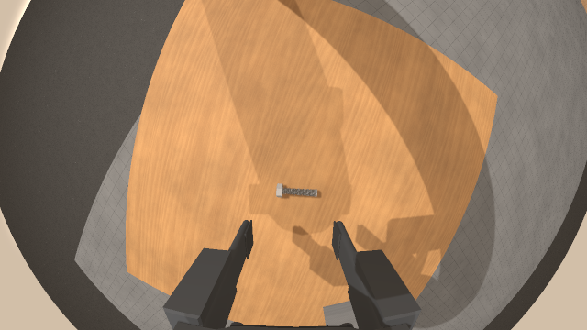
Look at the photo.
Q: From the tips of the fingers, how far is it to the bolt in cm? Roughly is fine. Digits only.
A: 6
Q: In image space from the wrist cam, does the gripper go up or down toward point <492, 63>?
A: up
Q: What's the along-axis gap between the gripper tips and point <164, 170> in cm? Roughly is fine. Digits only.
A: 7
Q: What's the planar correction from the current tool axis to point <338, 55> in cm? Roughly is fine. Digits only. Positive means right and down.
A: [+5, -16]
